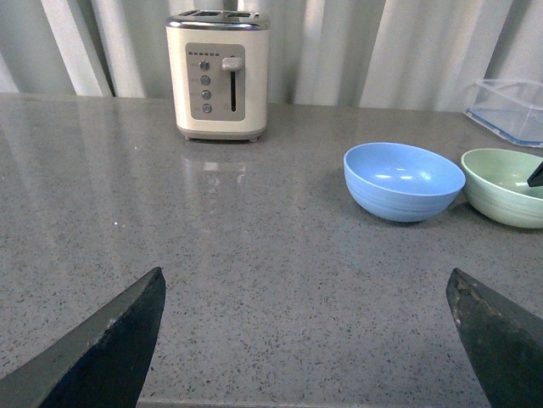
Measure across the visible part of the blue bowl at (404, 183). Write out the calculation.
True span ≈ 12.6 cm
Edge pixels: (346, 182), (464, 182)
Span in pixels = 464 - 346 = 118 px
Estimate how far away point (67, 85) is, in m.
0.791
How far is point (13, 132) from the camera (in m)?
0.585
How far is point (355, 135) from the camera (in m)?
0.631
